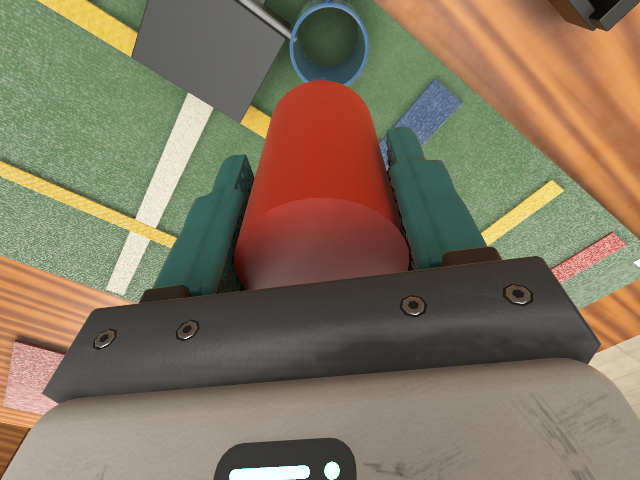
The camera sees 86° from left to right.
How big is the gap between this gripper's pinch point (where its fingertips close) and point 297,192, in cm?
5.7

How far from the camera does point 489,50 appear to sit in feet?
1.576

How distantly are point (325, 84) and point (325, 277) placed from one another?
9.9 cm

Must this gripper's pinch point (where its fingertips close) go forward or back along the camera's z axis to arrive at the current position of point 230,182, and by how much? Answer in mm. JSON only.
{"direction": "back", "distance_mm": 22}

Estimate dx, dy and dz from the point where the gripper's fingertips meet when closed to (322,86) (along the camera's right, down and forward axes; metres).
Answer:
(0.001, -0.041, 0.010)

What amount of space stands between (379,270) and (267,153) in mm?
61

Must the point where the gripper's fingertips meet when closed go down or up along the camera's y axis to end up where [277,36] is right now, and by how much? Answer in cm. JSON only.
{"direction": "up", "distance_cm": 19.7}

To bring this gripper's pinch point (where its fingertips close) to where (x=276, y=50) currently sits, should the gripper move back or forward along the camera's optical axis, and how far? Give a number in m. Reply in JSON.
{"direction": "forward", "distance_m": 0.242}

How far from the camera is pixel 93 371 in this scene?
0.209 feet

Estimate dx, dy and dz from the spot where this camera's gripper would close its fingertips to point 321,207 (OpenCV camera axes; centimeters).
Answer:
(0.0, 2.1, -5.6)

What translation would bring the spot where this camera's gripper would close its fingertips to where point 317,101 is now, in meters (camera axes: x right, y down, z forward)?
(-0.001, -0.029, -0.004)

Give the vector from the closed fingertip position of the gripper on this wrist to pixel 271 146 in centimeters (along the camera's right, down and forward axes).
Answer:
(-1.9, -0.6, -1.9)

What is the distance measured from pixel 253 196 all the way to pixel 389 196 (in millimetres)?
45

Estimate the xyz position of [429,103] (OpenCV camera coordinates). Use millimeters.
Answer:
(161, -201, 506)

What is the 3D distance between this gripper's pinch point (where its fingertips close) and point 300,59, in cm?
34.6

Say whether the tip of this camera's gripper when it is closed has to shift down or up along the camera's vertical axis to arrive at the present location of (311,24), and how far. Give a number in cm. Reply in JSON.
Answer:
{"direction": "up", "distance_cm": 24.9}

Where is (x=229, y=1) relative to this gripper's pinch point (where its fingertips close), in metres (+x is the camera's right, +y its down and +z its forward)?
(-0.096, -0.221, 0.212)

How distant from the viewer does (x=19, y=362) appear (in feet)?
3.366

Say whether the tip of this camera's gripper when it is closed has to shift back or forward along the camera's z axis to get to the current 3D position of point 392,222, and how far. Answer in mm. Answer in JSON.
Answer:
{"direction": "back", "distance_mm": 52}

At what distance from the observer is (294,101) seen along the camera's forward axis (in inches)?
6.05
